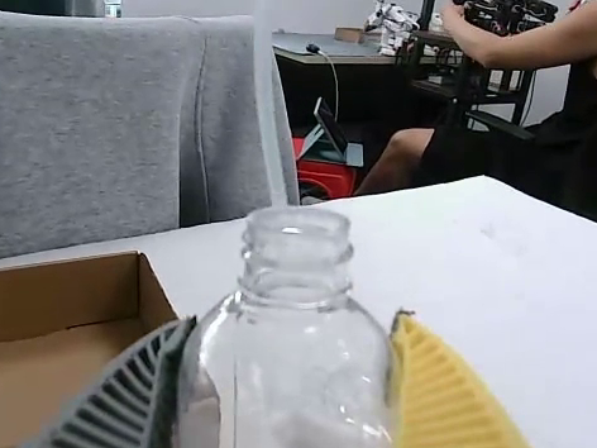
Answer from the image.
Q1. What distance separates the open bottle located at (294, 371) from point (132, 434)? [millimeters]
A1. 28 mm.

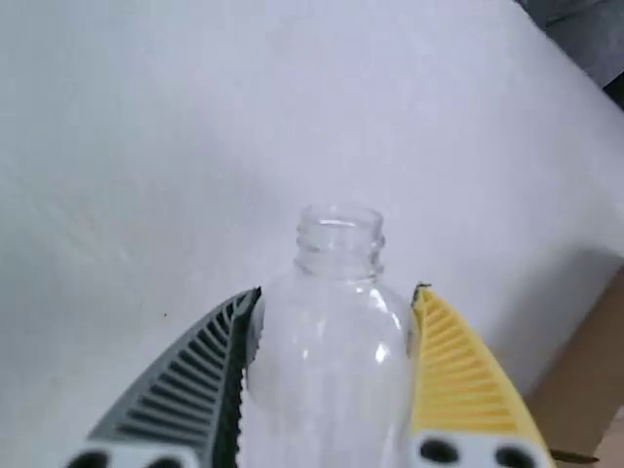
Q2. What distance separates point (461, 202) from point (301, 448)? [millimeters]
A2. 201 mm.

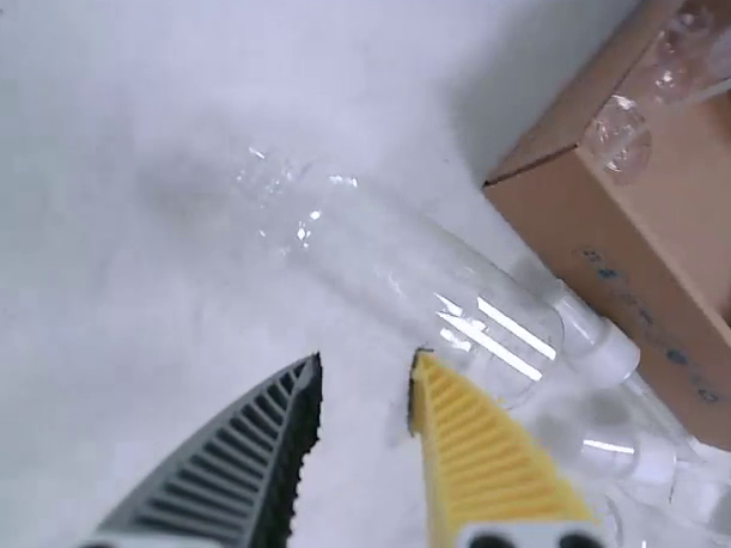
Q3. What distance separates the desk located at (102, 162) from the cardboard box located at (627, 247)? [millimeters]
A3. 171 mm.

